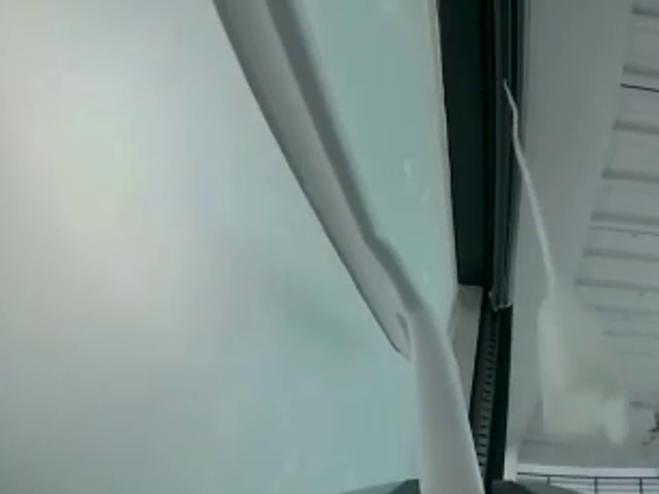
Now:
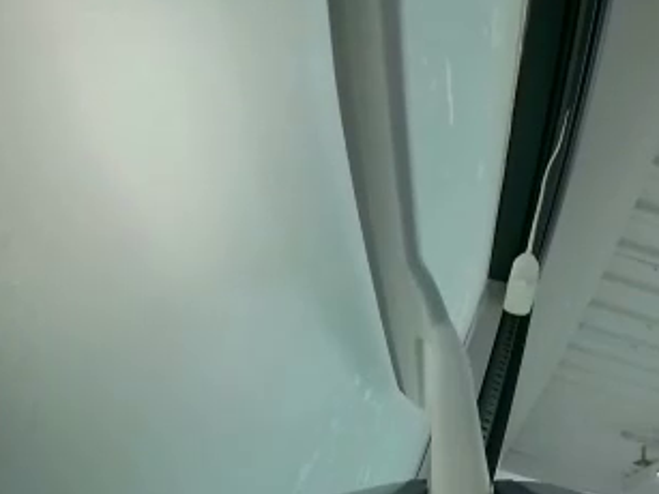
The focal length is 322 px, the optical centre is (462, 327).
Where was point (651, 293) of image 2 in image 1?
[635, 261]
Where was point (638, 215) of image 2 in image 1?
[607, 185]
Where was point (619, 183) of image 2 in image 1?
[582, 156]
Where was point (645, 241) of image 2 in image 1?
[619, 210]
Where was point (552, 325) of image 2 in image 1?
[539, 312]
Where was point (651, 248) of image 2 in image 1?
[626, 215]
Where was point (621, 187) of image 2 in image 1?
[585, 160]
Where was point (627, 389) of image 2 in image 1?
[629, 361]
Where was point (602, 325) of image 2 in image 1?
[591, 303]
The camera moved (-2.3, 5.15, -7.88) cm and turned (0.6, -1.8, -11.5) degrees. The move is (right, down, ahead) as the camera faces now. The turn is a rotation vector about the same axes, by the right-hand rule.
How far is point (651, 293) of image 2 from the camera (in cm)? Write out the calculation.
In image 1: (635, 261)
Lens distortion: too large to triangulate
Depth by eye ≈ 178.9 cm
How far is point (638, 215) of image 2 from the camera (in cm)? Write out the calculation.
In image 1: (607, 185)
Lens distortion: too large to triangulate
Depth by eye ≈ 148.6 cm
